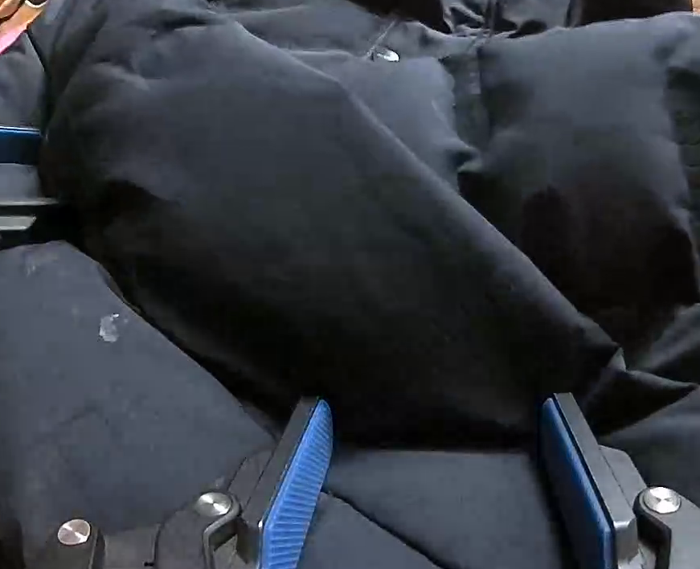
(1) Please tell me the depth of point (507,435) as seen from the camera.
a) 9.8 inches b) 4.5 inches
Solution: b
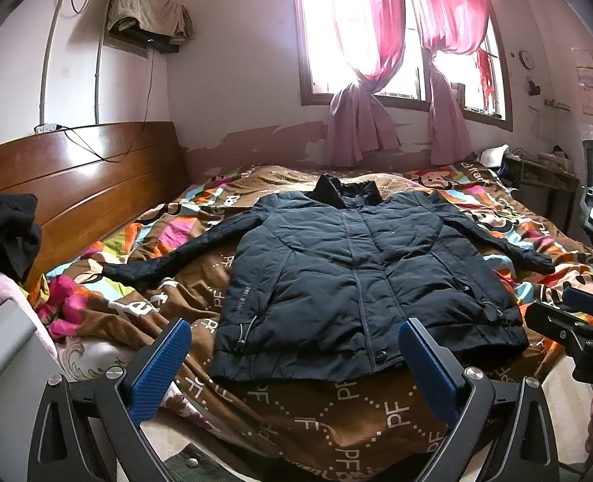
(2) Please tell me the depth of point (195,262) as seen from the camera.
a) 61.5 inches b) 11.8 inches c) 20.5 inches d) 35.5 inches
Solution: c
